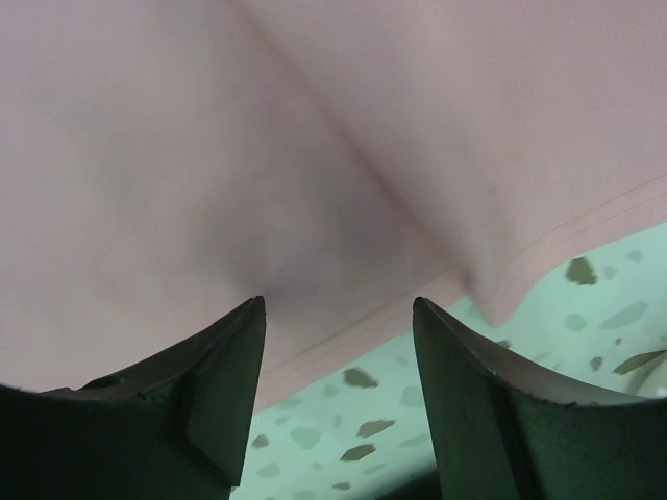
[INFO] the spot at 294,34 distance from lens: 10.9 cm
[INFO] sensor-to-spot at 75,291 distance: 14.9 cm
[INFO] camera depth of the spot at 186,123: 12.1 cm
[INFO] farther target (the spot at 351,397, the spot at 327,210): The spot at 351,397
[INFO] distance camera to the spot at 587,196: 14.7 cm
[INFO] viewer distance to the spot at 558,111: 13.4 cm
